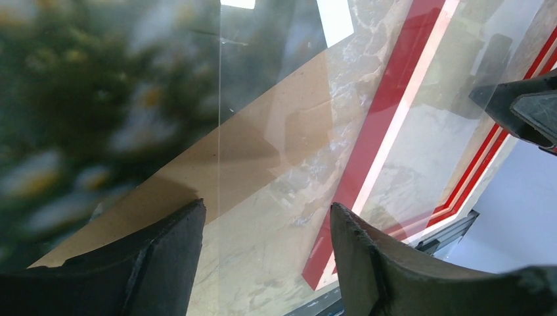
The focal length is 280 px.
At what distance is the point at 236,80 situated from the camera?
0.126m

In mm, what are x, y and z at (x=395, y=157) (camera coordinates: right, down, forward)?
(107, -3, 267)

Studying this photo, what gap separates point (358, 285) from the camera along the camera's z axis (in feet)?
0.308

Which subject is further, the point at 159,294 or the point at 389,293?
the point at 159,294

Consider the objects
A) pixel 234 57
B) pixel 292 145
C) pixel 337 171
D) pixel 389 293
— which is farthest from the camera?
pixel 337 171

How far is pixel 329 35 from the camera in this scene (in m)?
0.145

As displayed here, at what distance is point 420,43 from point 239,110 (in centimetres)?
12.3

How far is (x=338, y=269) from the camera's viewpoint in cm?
12.6

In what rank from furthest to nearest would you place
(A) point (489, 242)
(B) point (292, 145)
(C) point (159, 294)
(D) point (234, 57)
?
(A) point (489, 242)
(B) point (292, 145)
(D) point (234, 57)
(C) point (159, 294)

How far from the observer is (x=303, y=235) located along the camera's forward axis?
0.240 metres

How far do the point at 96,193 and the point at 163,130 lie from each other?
0.037m

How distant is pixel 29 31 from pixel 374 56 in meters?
0.166

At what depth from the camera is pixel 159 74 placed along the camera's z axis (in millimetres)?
106

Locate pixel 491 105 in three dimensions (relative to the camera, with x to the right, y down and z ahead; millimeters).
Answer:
(221, -58, 295)

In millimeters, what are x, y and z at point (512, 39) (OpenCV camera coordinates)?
(236, -125, 287)

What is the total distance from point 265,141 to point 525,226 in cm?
72.4

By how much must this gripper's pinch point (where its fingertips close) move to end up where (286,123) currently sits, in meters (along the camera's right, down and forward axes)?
(0.010, -0.045, 0.011)

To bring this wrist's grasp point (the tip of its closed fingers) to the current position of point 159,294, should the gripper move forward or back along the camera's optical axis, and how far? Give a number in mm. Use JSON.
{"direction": "back", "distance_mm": 58}

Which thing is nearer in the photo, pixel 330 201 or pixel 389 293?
pixel 389 293

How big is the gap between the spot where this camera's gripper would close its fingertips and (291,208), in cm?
6.4

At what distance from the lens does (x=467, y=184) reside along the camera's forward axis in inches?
17.32

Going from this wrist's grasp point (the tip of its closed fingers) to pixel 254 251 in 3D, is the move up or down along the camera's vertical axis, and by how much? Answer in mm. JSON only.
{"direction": "down", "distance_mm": 44}

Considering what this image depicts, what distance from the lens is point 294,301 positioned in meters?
0.302

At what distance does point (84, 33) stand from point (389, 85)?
0.558 ft

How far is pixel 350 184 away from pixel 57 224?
0.596 feet

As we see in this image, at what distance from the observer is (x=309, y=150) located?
0.187m
